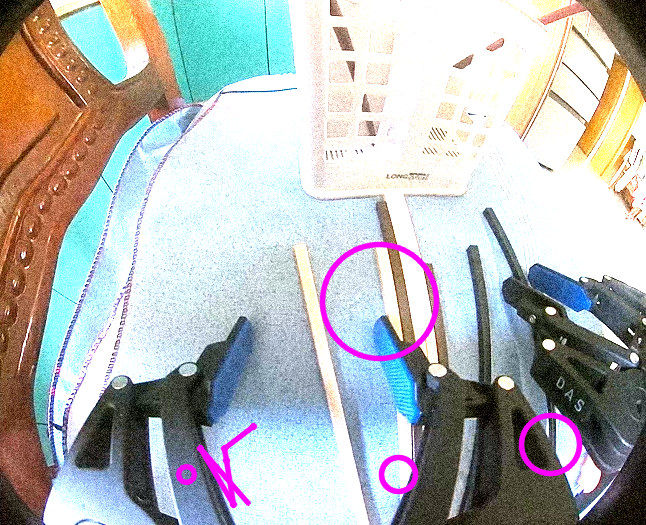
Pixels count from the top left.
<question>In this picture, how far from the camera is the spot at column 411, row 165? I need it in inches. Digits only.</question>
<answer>5.9</answer>
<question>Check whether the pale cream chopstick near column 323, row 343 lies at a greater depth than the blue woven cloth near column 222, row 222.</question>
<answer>No.</answer>
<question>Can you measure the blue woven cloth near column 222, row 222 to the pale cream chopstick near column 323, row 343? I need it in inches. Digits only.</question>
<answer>3.8</answer>
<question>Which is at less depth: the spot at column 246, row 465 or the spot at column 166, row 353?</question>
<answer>spot at column 246, row 465</answer>
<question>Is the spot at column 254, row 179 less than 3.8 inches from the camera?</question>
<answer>No.</answer>
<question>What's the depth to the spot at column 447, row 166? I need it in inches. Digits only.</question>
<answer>5.8</answer>
